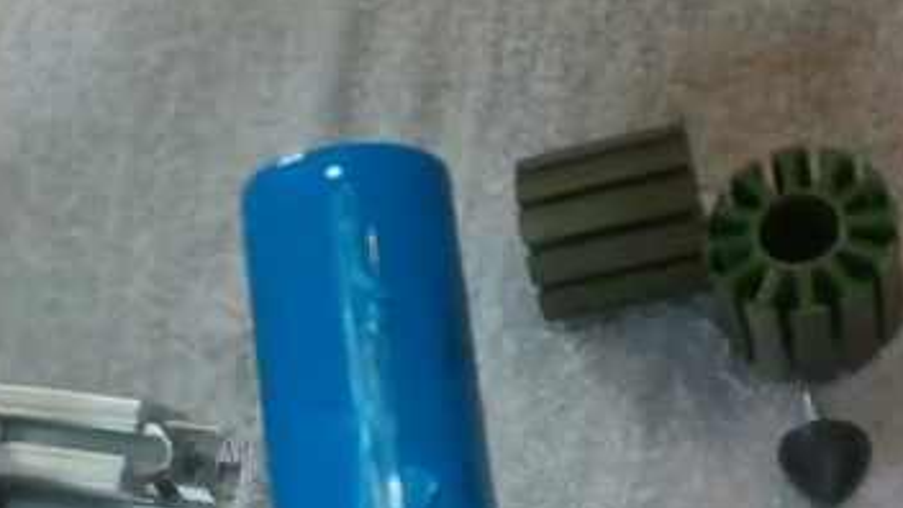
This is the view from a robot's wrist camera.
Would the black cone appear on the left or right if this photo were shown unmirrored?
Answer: right
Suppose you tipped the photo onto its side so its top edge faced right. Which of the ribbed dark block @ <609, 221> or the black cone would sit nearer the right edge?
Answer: the ribbed dark block
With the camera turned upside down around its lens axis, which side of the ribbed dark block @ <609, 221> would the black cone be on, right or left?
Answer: left
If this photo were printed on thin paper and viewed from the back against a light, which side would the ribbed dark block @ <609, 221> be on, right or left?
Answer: left
